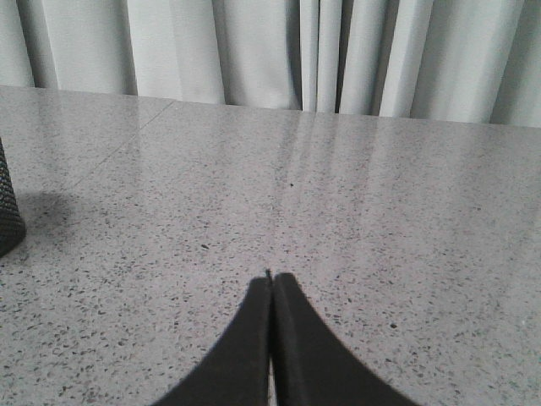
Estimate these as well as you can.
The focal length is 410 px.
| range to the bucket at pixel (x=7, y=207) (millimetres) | 259 |
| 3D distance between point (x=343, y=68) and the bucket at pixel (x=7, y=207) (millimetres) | 468 |
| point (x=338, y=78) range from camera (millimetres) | 604 |
